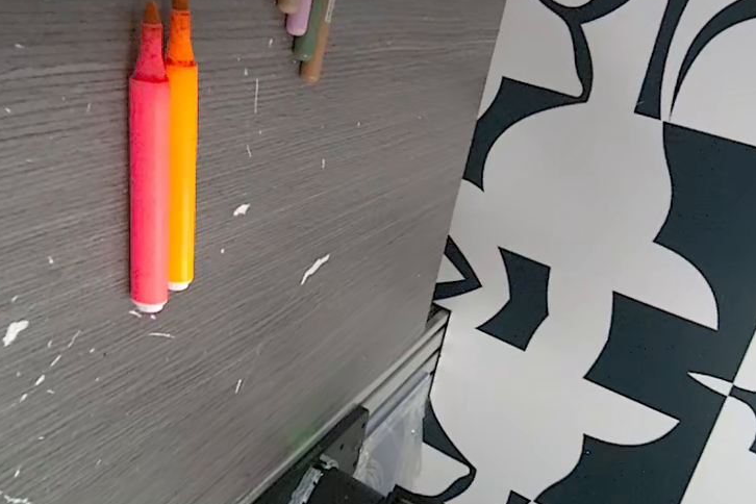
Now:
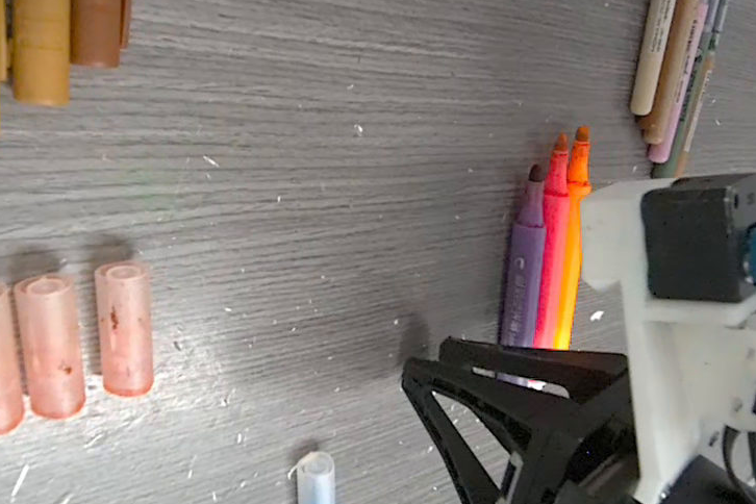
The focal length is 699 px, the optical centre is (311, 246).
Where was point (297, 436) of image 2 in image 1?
out of view
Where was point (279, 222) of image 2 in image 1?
out of view
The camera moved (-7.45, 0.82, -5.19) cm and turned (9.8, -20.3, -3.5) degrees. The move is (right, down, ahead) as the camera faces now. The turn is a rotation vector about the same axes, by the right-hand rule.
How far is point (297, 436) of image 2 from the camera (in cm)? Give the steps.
Match in image 1: out of view, so can't triangulate
Depth ~ 27.6 cm
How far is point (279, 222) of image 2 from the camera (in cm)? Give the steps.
Match in image 1: out of view, so can't triangulate
Depth ~ 24.3 cm
